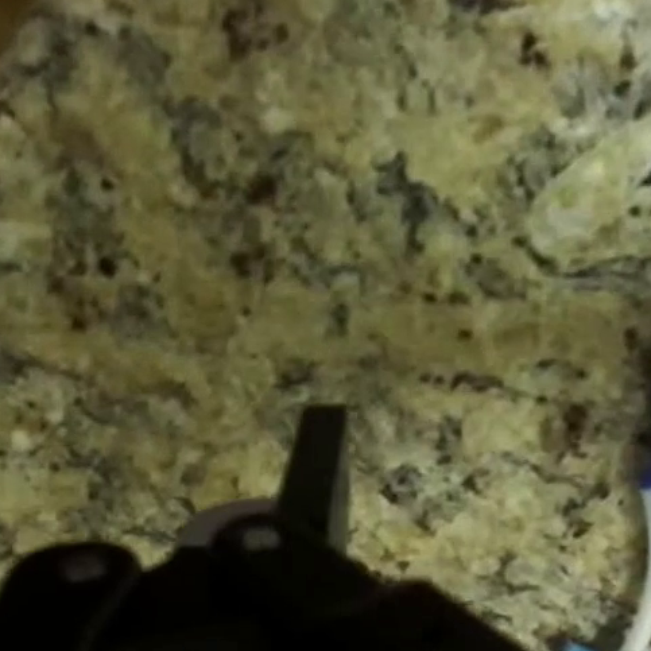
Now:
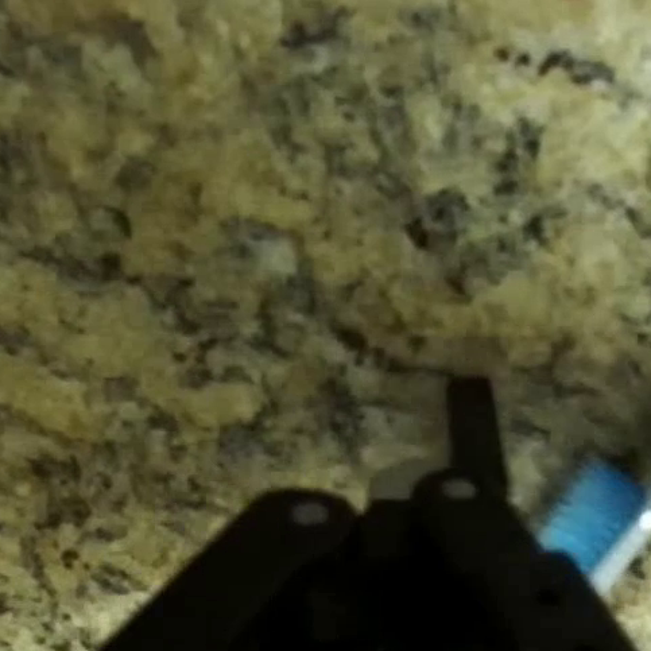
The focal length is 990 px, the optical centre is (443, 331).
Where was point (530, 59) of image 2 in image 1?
[444, 380]
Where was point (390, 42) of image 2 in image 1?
[347, 378]
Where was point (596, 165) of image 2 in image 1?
[503, 440]
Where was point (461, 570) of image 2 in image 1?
on the gripper
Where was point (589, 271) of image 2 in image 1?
[514, 508]
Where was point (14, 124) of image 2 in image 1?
[110, 452]
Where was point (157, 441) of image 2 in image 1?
hidden
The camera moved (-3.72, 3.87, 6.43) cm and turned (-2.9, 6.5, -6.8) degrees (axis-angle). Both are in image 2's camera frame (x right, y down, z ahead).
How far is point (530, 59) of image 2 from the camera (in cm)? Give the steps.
Match in image 1: (444, 380)
Lens distortion: small
Corrected for the turn = (444, 380) rotated by (2.9, -6.5, 6.8) degrees = (329, 323)
Disparity in y = 323 − 59 = 264 px
Pixels from centre = 323 − 331 = -8 px
Depth = (focal length × move down − pixels from centre × move ahead) ÷ disparity = (990 × 3.87 − (-8) × 6.43) ÷ 264 = (3831.3 − (-51.44)) ÷ 264 = 3882.74 ÷ 264 = 14.7 cm
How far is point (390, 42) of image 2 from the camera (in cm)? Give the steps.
Match in image 1: (347, 378)
Lens distortion: small
Corrected for the turn = (347, 378) rotated by (2.9, -6.5, 6.8) degrees = (230, 310)
Disparity in y = 310 − 42 = 268 px
Pixels from centre = 310 − 331 = -21 px
Depth = (focal length × move down − pixels from centre × move ahead) ÷ disparity = (990 × 3.87 − (-21) × 6.43) ÷ 268 = (3831.3 − (-135.03)) ÷ 268 = 3966.33 ÷ 268 = 14.8 cm
